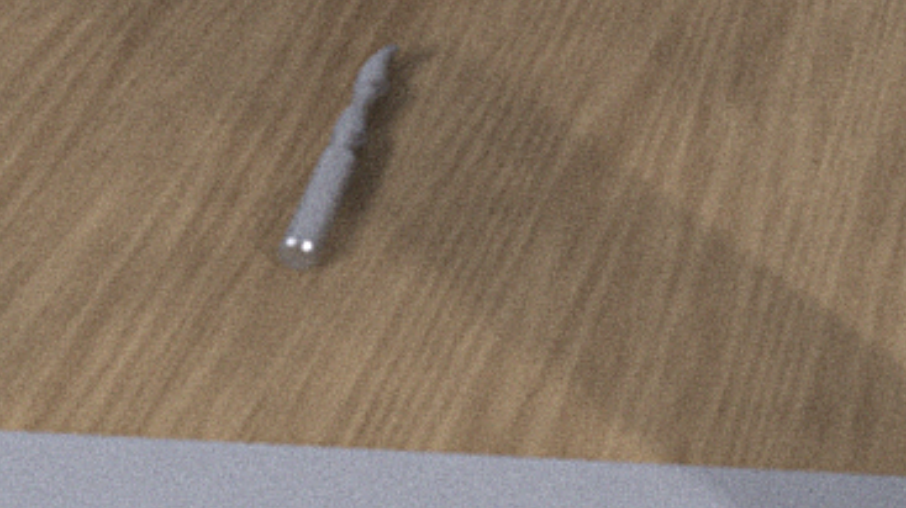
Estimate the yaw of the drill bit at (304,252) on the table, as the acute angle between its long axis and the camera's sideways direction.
78°.
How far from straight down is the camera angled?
53°.
